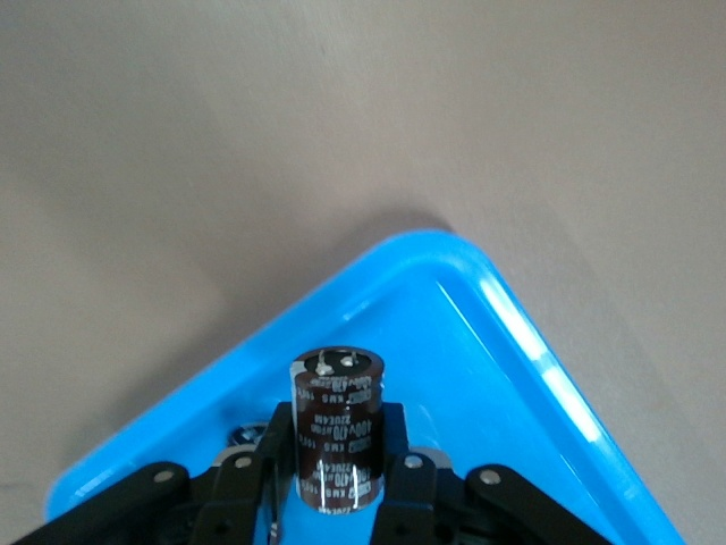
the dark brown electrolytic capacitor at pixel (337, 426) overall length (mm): 52
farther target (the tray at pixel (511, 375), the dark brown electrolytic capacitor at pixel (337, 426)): tray
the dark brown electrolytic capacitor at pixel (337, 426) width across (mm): 27
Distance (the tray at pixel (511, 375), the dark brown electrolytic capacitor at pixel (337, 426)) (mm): 126
